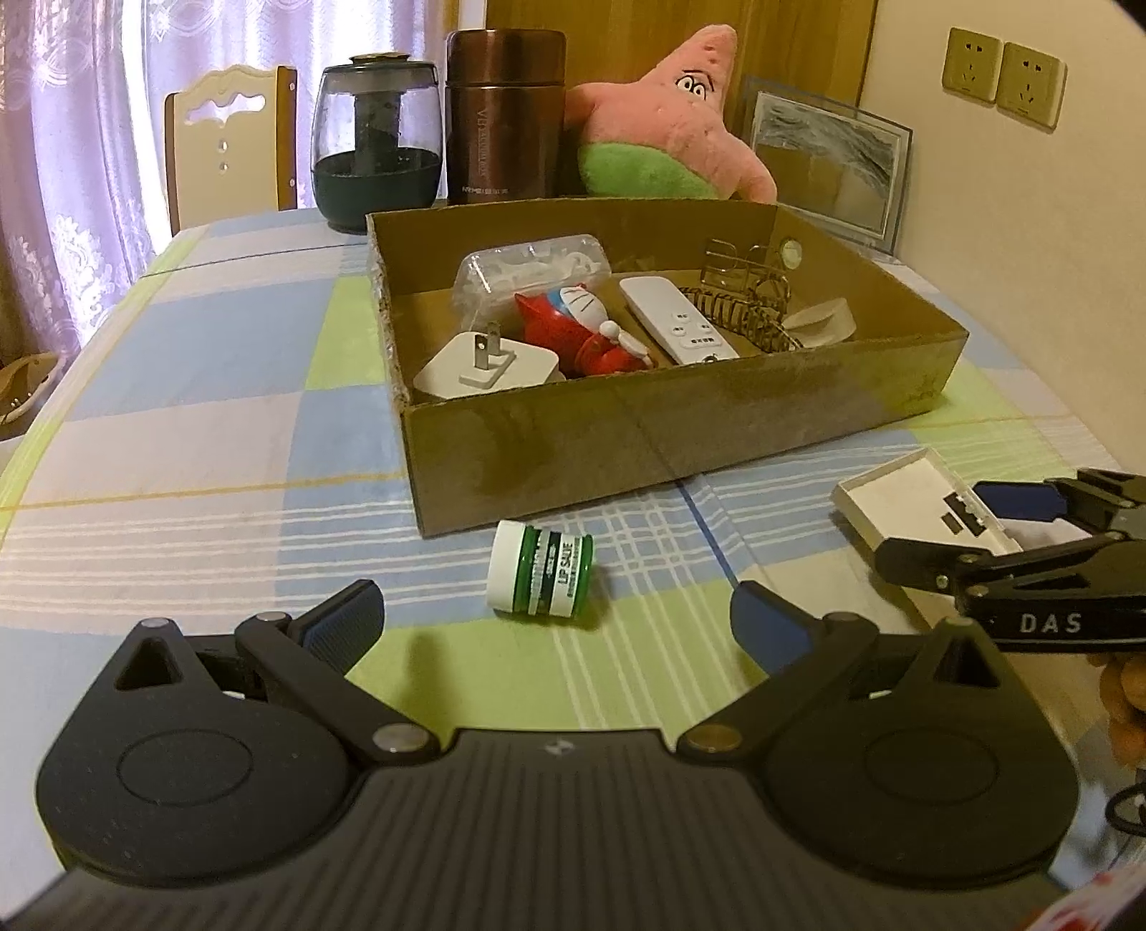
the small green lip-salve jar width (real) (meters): 0.032
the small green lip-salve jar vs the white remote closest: small green lip-salve jar
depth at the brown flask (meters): 0.368
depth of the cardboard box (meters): 0.187
